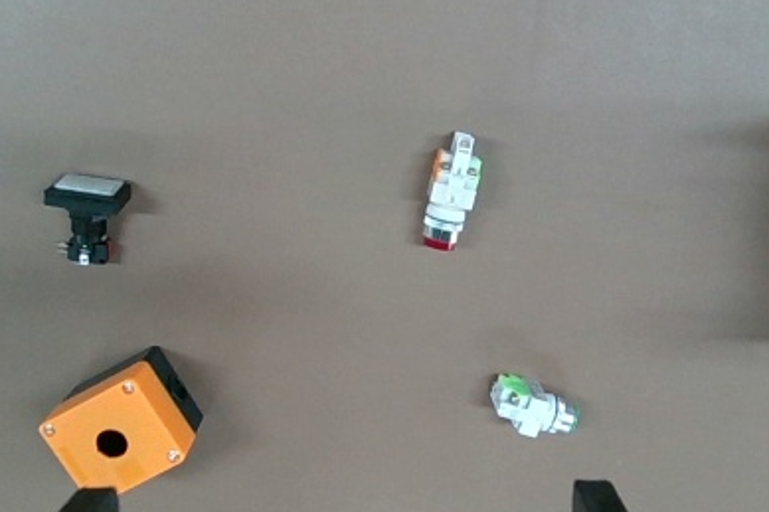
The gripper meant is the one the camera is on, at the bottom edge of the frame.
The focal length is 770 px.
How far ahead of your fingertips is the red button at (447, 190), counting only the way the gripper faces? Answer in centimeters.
36.7 centimeters
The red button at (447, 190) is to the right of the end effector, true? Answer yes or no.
Yes
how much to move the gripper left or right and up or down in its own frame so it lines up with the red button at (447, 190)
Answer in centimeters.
Right 4.3 centimeters and up 4.5 centimeters
